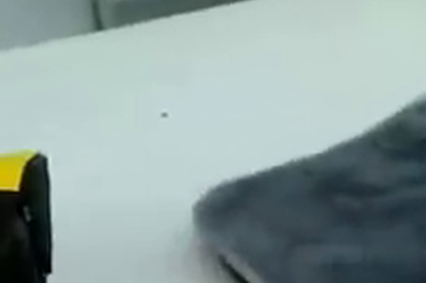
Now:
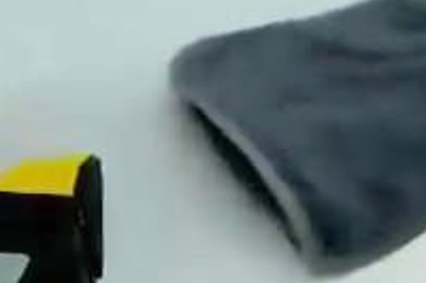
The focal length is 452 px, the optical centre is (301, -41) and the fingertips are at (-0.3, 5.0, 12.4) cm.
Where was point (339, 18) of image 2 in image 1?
[345, 152]
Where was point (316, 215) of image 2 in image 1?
out of view
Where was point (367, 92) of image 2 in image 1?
[370, 228]
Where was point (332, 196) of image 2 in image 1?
out of view
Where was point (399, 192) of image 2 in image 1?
out of view
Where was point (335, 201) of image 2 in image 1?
out of view
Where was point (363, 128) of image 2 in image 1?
[366, 263]
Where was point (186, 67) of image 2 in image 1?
[209, 211]
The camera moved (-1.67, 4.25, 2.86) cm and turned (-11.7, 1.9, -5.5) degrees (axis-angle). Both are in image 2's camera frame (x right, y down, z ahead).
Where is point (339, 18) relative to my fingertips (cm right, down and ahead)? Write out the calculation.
Same point in image 1: (345, 152)
Lens distortion: too large to triangulate
Depth ≈ 33.1 cm
Right of the camera = (x - centre x) × depth / focal length = (339 - 301) × 33.1 / 452 = 2.8 cm
Down from the camera = (y - centre y) × depth / focal length = (18 - (-41)) × 33.1 / 452 = 4.3 cm
From the fingertips = (right, down, depth) - fingertips = (2.8, 4.3, 33.1) - (-0.3, 5.0, 12.4) = (3.1, -0.7, 20.7) cm
Between the fingers? no
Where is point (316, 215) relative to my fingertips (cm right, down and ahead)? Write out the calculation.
Same point in image 1: out of view, so can't triangulate
Depth ≈ 16.0 cm
Right of the camera ≈ 0.6 cm
Down from the camera ≈ 10.3 cm
From the fingertips = (right, down, depth) - fingertips = (0.6, 10.3, 16.0) - (-0.3, 5.0, 12.4) = (0.9, 5.3, 3.6) cm
Between the fingers? no
